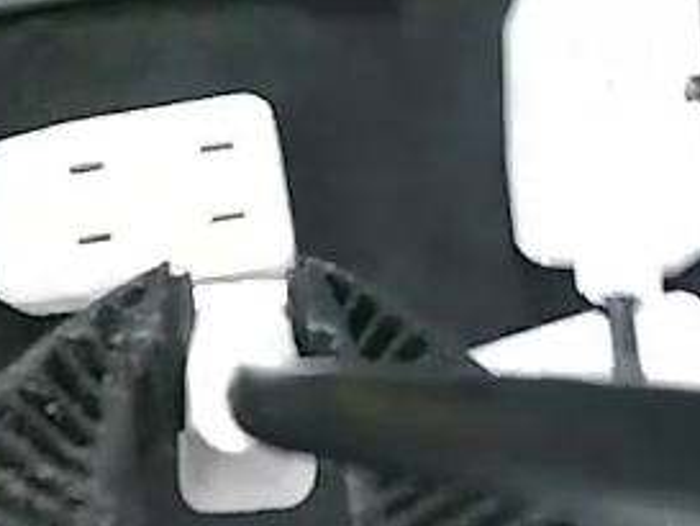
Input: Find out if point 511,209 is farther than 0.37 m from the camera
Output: No
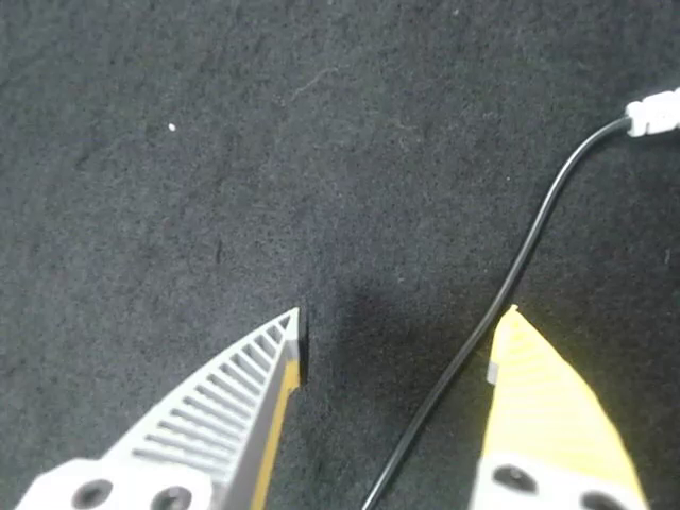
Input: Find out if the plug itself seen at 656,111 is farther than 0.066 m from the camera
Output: Yes
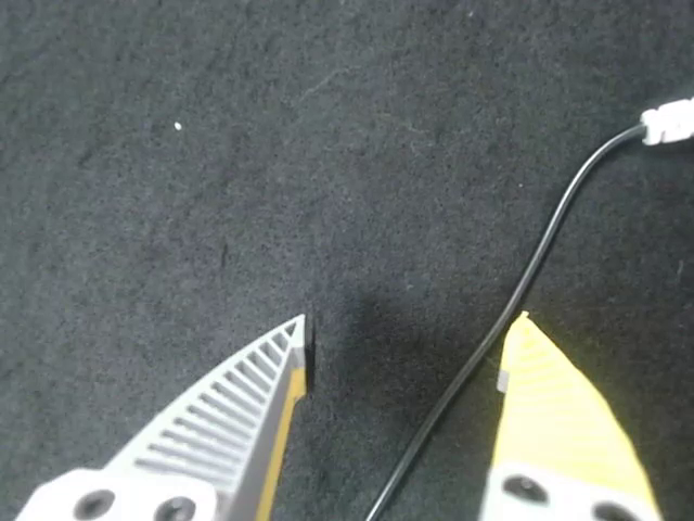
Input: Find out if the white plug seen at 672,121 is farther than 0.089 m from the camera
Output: Yes
